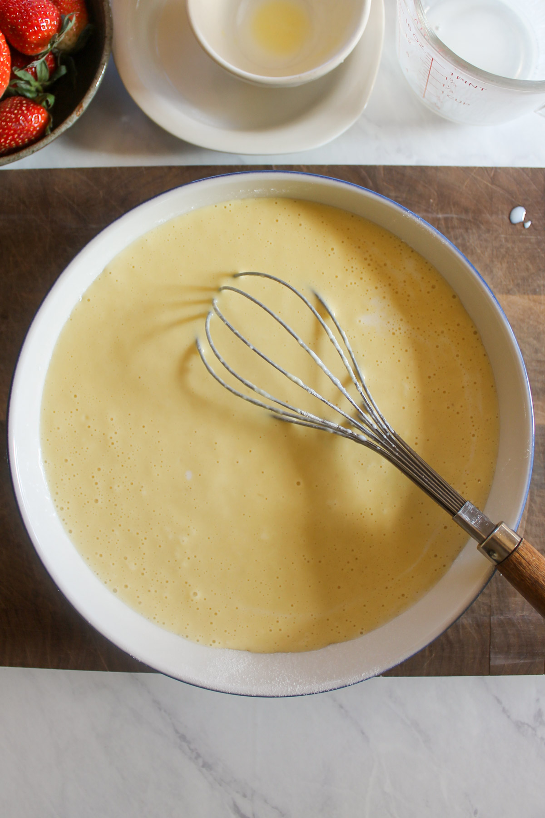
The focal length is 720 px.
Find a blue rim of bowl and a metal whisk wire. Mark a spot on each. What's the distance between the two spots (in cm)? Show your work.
Blue rim of bowl: at (500, 312), depth ≈ 39.4 cm
Metal whisk wire: at (364, 411), depth ≈ 42.1 cm
Difference across the image ≈ 8.9 cm
Depth difference = 42.1 - 39.4 = 2.7 cm
Distance = sqrt(difference across the image^2 + depth difference^2) = sqrt(8.9^2 + 2.7^2) = 9.3 cm
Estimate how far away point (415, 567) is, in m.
0.421
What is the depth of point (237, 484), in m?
0.417
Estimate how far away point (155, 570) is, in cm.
42.0
